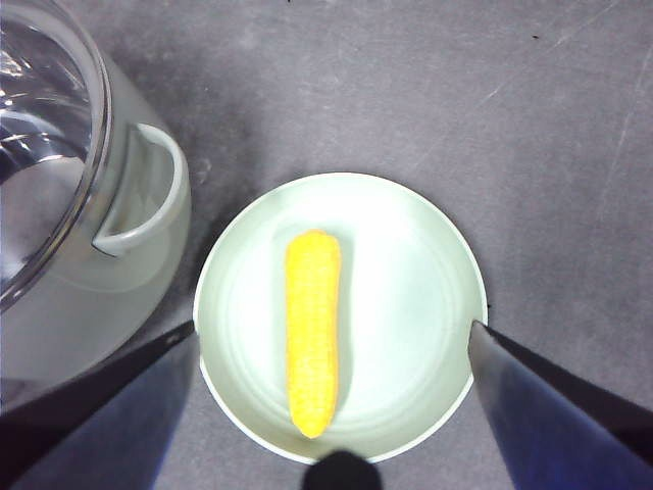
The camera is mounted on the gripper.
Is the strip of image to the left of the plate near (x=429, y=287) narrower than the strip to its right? no
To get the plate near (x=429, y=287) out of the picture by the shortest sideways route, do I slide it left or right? right
